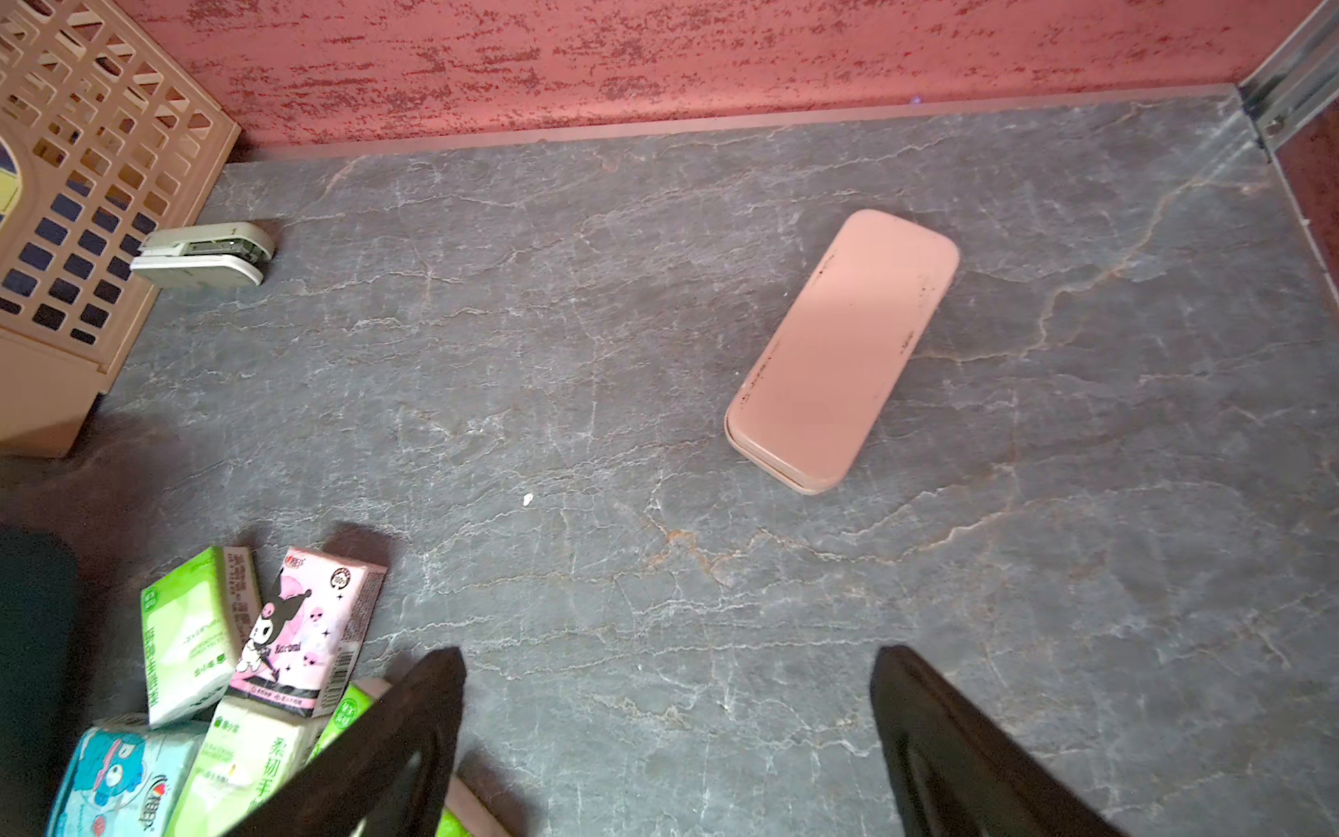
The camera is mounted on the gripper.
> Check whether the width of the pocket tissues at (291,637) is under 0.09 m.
Yes.
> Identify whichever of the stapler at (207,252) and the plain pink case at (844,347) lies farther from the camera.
The stapler.
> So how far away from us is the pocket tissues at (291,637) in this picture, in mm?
About 253 mm.
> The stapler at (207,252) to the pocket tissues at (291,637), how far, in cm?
About 30.7 cm.
